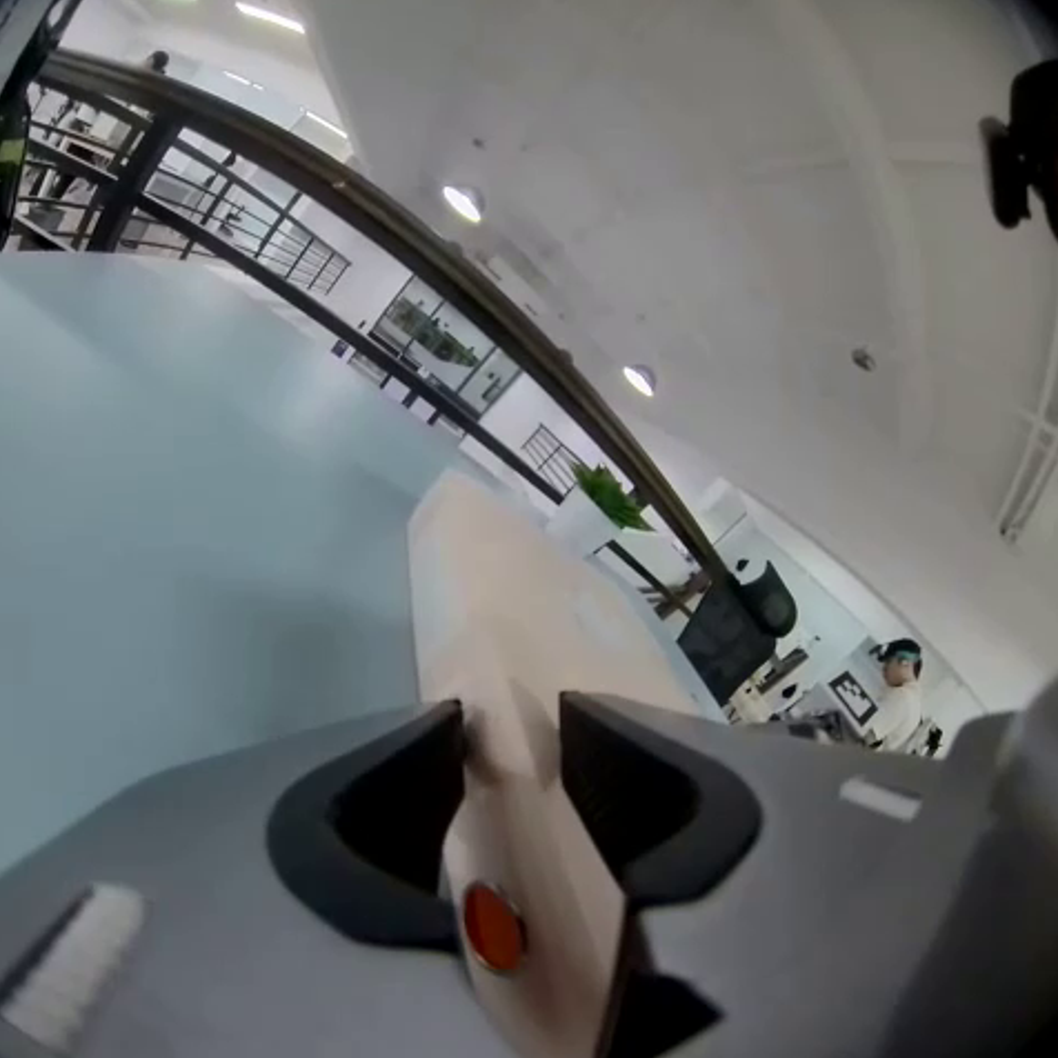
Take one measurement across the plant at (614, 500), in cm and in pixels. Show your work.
Actual span ≈ 14.0 cm
Endpoints: (580, 466), (644, 530)
Span in pixels = √((644 − 580)² + (530 − 466)²) = 91 px
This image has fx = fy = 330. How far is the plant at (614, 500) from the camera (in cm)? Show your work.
Distance from the camera = focal length × actual span ÷ span in pixels = 330 × 14.0 ÷ 91 = 50.8 cm
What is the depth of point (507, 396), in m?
6.02
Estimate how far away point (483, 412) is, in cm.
613.0
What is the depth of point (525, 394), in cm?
600.8
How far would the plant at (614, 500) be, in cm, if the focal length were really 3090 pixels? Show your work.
Distance from the camera = focal length × actual span ÷ span in pixels = 3090 × 14.0 ÷ 91 = 475.4 cm
